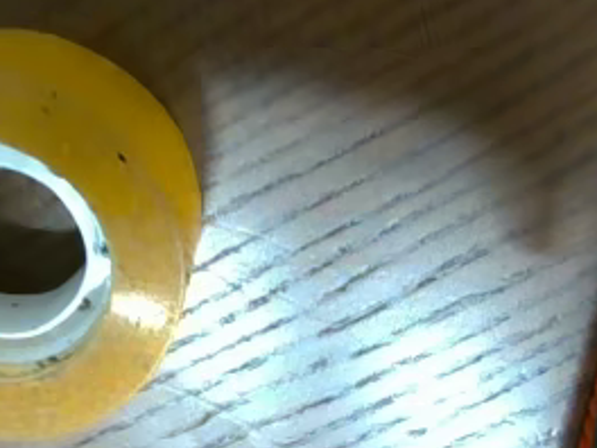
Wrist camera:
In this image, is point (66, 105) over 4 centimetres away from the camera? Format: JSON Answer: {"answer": true}
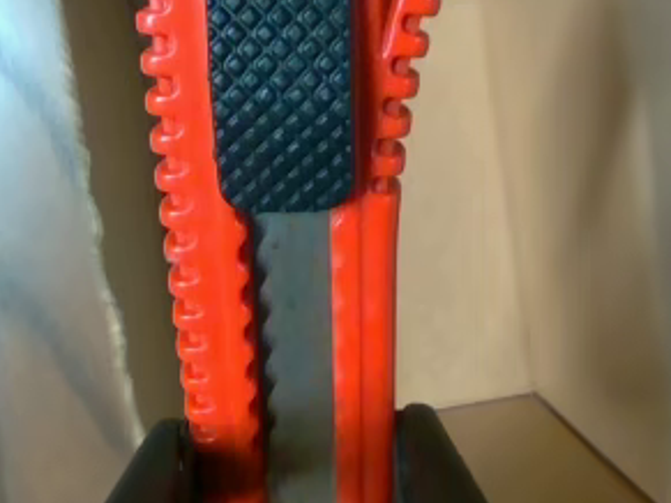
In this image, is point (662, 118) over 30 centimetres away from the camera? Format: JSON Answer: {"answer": false}
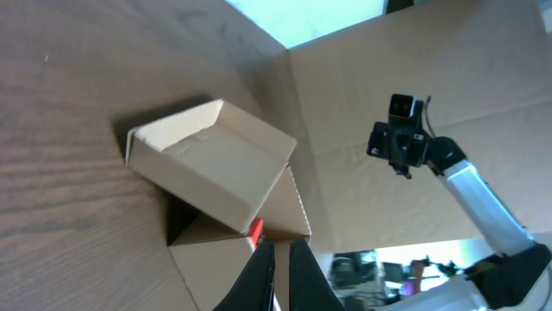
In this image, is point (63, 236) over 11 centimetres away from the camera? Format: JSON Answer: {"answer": true}
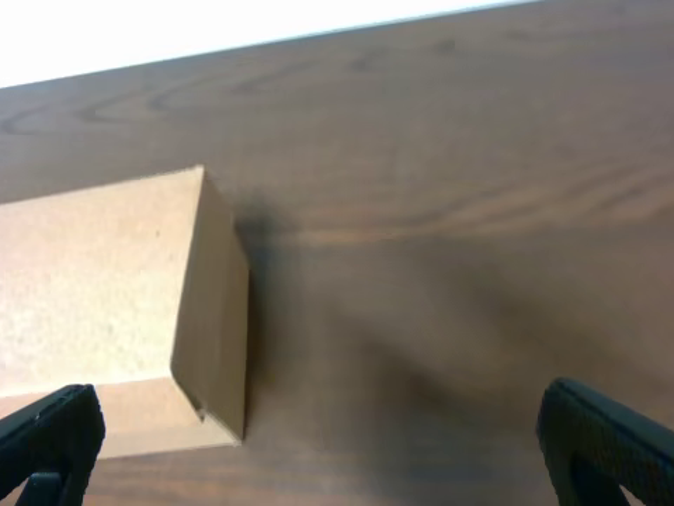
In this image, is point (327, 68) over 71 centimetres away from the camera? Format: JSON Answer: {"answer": false}
